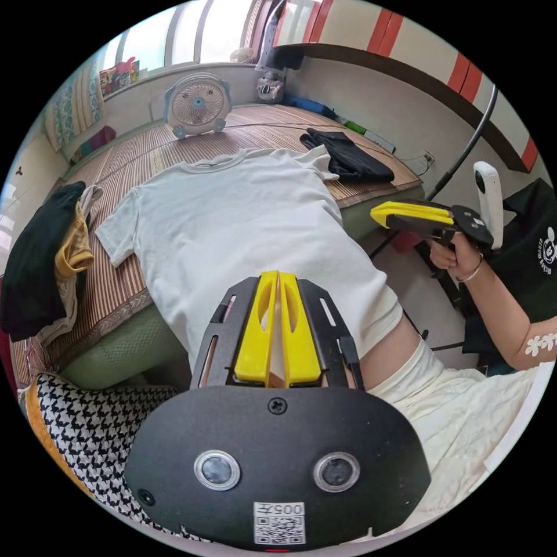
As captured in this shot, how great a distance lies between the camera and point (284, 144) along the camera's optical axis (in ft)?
1.942

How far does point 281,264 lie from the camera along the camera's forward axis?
0.247 metres

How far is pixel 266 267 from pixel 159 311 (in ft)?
0.787

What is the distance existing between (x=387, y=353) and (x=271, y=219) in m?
0.391

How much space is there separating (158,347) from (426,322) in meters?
1.694

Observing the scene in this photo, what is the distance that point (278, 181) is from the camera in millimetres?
459

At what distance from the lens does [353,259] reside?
0.269 metres

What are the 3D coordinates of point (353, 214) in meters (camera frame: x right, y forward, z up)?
(0.238, 0.484, 0.224)

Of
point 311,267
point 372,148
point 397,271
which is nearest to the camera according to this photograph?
point 311,267

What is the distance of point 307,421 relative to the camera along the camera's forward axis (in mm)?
42

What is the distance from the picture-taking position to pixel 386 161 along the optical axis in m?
0.764

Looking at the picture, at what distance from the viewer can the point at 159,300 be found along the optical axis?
0.822 ft

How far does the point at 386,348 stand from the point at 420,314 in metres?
1.284

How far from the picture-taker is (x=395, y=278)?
3.769ft

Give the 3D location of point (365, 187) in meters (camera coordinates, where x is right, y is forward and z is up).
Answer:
(0.336, 0.534, 0.374)

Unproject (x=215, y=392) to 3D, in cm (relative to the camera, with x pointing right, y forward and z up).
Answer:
(-2.4, 4.9, -4.0)

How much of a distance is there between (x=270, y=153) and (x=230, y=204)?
1.167 feet

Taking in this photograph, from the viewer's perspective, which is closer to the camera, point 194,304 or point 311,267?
point 194,304

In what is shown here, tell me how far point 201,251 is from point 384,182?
827 millimetres

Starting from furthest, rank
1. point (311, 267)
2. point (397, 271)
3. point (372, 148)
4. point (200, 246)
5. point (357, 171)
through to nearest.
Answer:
point (397, 271) > point (372, 148) > point (357, 171) > point (200, 246) > point (311, 267)

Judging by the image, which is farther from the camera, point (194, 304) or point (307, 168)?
point (307, 168)

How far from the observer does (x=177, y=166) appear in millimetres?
428

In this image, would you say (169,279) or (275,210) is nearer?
(169,279)
